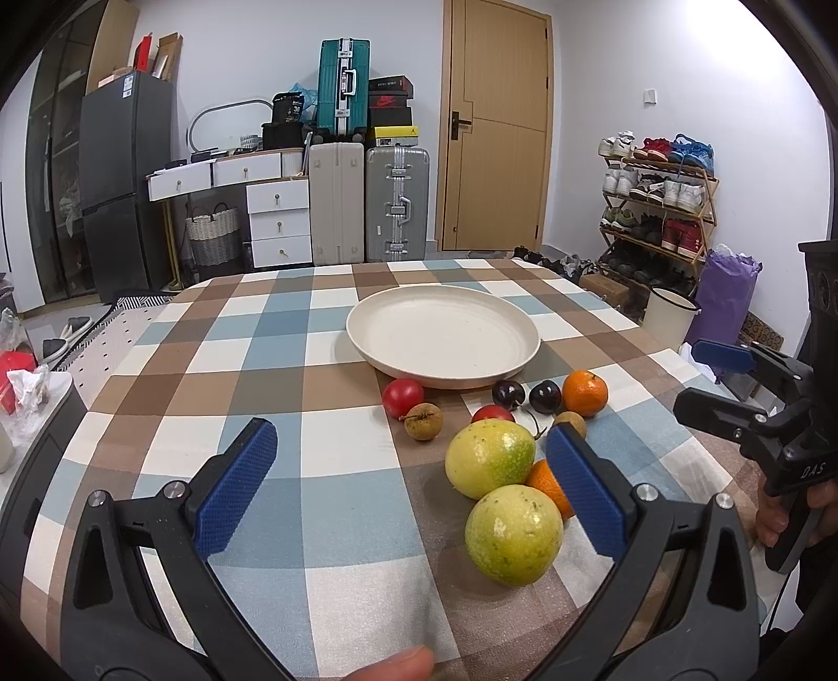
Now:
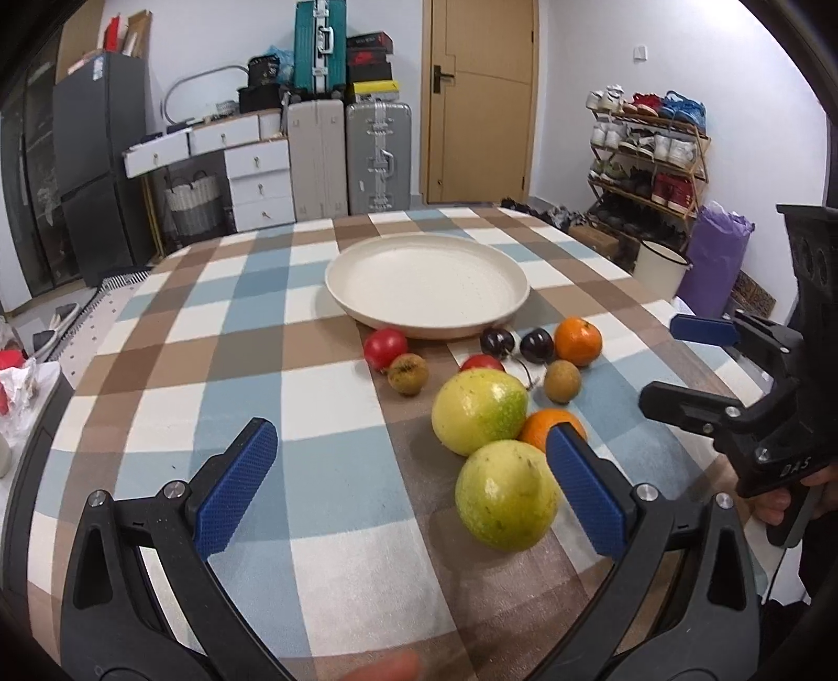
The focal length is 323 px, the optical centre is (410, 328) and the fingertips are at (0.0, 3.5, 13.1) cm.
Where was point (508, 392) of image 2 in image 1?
[518, 441]
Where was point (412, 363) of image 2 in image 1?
[428, 412]
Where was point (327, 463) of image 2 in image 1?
[343, 501]
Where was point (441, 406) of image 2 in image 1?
[454, 452]
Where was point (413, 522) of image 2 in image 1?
[423, 557]
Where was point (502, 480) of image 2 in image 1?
[509, 520]
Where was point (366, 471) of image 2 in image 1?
[380, 510]
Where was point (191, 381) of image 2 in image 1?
[211, 413]
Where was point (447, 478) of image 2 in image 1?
[457, 519]
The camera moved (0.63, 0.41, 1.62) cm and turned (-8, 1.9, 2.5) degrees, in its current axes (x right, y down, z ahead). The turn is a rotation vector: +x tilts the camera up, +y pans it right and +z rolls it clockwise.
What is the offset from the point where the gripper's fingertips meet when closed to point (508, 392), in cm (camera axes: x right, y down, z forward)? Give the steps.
In image 1: (518, 441)
Lens distortion: small
With the camera's turn undone = (518, 441) rotated by (8, -1.9, -2.5) degrees = (506, 387)
Shift in y = 387 - 392 = -5 px, too small to triangulate
Depth ~ 17.6 cm
Right of the camera ~ 5.6 cm
Down from the camera ~ 3.6 cm
Offset = (right, down, depth) - fingertips = (5.6, 3.6, 17.6) - (0.0, 3.5, 13.1) = (5.6, 0.1, 4.5) cm
Between the fingers? no
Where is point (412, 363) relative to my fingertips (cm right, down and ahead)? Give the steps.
In image 1: (428, 412)
Lens distortion: small
With the camera's turn undone = (428, 412) rotated by (8, -1.9, -2.5) degrees = (420, 365)
Shift in x = 420 - 412 = 8 px, too small to triangulate
Depth ~ 24.0 cm
Right of the camera = (x - centre x) * depth / focal length = (412 - 410) * 24.0 / 323 = 0.1 cm
Down from the camera = (y - centre y) * depth / focal length = (363 - 328) * 24.0 / 323 = 2.6 cm
Offset = (right, down, depth) - fingertips = (0.1, 2.6, 24.0) - (0.0, 3.5, 13.1) = (0.1, -0.9, 10.9) cm
Between the fingers? no
